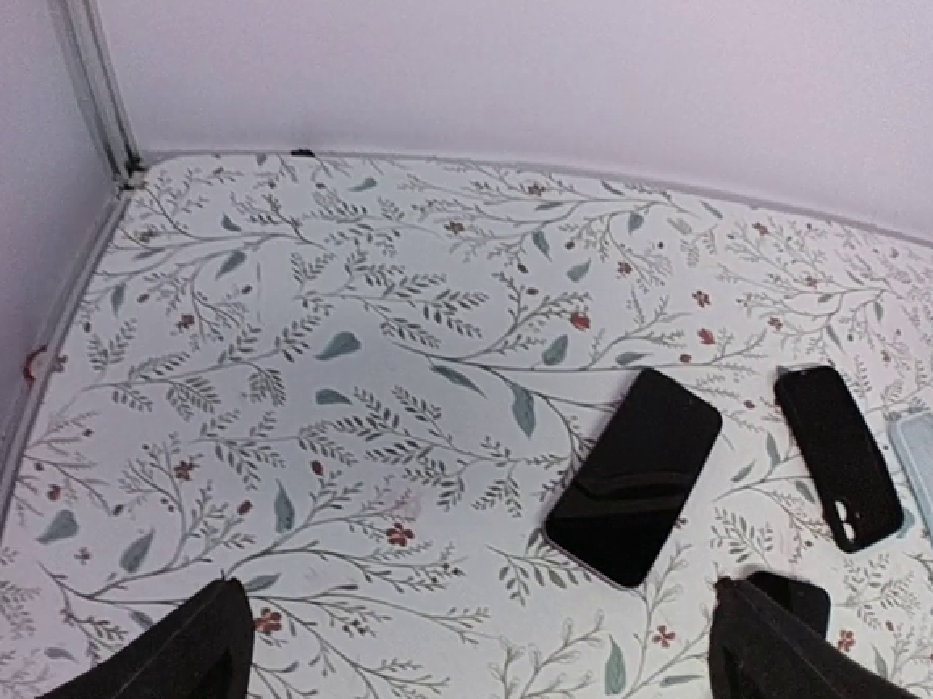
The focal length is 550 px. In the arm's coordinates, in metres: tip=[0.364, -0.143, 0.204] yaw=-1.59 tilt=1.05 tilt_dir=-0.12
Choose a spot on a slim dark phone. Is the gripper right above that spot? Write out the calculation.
Slim dark phone: at (614, 517)
Going straight down, the gripper lands at: (417, 650)
Error right in the image ≈ 0.114 m
Error up in the image ≈ 0.077 m
Image right, in the arm's axes = (cos(yaw), sin(yaw)) = (cos(-1.59), sin(-1.59)) = (-0.019, -1.000)
Image up, in the arm's axes = (-sin(yaw), cos(yaw)) = (1.000, -0.019)
Move = error right · image right + error up · image up = 0.114 · (-0.019, -1.000) + 0.077 · (1.000, -0.019) = (0.075, -0.115) m
Goal = tip + move = (0.364, -0.143) + (0.075, -0.115) = (0.439, -0.258) m
Distance to move = √(0.075² + (-0.115)²) = 0.137 m
Lined up (within 0.02 m)? 0.137 ≥ 0.02, so no
